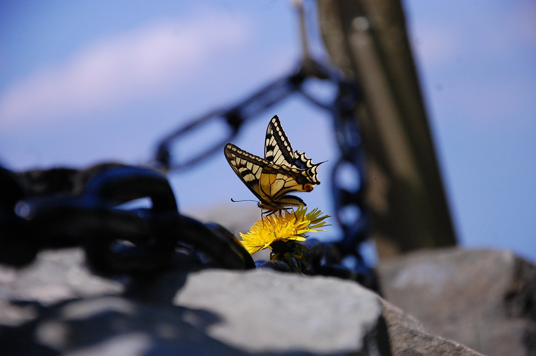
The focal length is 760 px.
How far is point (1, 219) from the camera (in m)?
0.263
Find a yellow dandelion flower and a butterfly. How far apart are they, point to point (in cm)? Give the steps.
Yellow dandelion flower: at (283, 228), depth ≈ 34.6 cm
Butterfly: at (274, 170), depth ≈ 37.6 cm
Difference across the image ≈ 2.7 cm
Depth difference = 37.6 - 34.6 = 3.0 cm
Total distance = √(difference across the image² + depth difference²) = √(2.7² + 3.0²) = 4.0 cm
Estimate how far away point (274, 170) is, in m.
0.376
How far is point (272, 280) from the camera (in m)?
0.309
